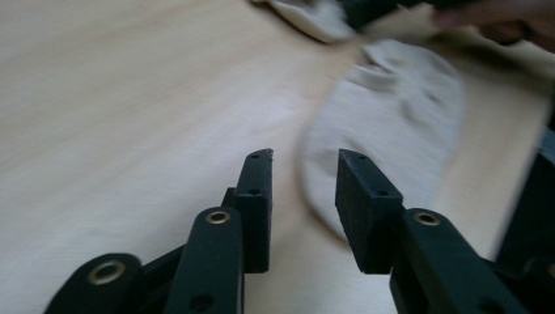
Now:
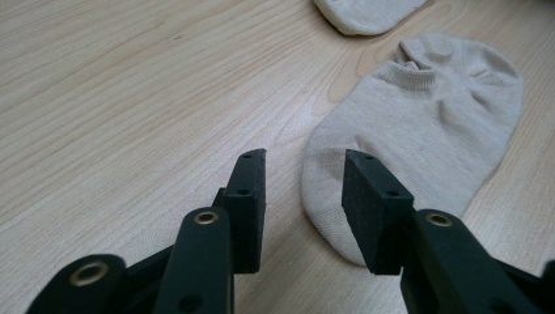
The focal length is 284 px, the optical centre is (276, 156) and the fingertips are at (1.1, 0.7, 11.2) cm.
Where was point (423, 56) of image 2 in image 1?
[385, 61]
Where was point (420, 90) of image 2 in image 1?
[386, 92]
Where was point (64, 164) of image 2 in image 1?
[34, 135]
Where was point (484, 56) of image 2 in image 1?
[431, 61]
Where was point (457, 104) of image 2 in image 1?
[416, 102]
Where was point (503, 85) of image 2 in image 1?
[448, 85]
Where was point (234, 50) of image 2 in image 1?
[215, 42]
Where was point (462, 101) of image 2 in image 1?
[419, 99]
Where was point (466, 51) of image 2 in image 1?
[417, 56]
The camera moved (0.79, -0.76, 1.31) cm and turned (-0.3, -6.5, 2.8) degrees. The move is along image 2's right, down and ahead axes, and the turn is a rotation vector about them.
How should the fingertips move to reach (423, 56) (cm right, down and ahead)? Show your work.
In image 1: (385, 61)
Lens distortion: small
Without the rotation = (385, 61) rotated by (0.3, 6.5, -2.8) degrees = (419, 48)
Disparity in y = 48 - 56 = -8 px, too small to triangulate
Depth ≈ 18.1 cm
Right of the camera = (x - centre x) × depth / focal length = (423 - 276) × 18.1 / 284 = 9.4 cm
Down from the camera = (y - centre y) × depth / focal length = (56 - 156) × 18.1 / 284 = -6.4 cm
From the fingertips = (right, down, depth) - fingertips = (9.4, -6.4, 18.1) - (1.1, 0.7, 11.2) = (8.3, -7.1, 6.9) cm
If I closed now, would that point be between the fingertips? no
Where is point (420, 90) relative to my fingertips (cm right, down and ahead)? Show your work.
In image 1: (386, 92)
Lens distortion: small
Without the rotation = (386, 92) rotated by (0.3, 6.5, -2.8) degrees = (422, 81)
Disparity in y = 81 - 90 = -9 px, too small to triangulate
Depth ≈ 16.9 cm
Right of the camera = (x - centre x) × depth / focal length = (420 - 276) × 16.9 / 284 = 8.6 cm
Down from the camera = (y - centre y) × depth / focal length = (90 - 156) × 16.9 / 284 = -3.9 cm
From the fingertips = (right, down, depth) - fingertips = (8.6, -3.9, 16.9) - (1.1, 0.7, 11.2) = (7.5, -4.6, 5.7) cm
If I closed now, would that point be between the fingertips? no
